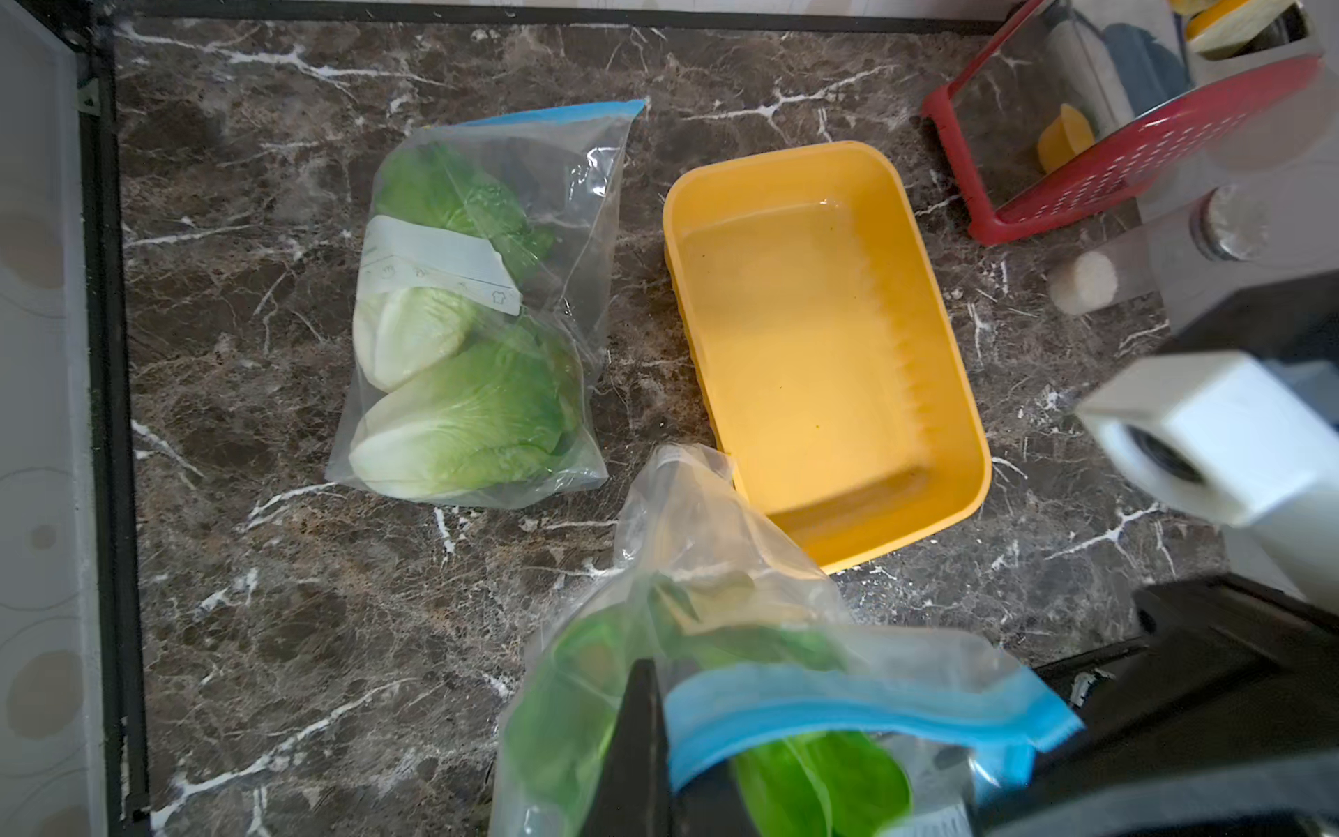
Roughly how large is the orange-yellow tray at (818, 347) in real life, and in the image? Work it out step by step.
Actual size ~ 35.5 cm
Edge pixels: (760, 154), (888, 552)
Size in the image = sqrt((888 - 760)**2 + (552 - 154)**2) = 418 px
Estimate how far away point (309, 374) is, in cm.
40.7
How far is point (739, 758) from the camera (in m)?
0.079
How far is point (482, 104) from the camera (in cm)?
46.4
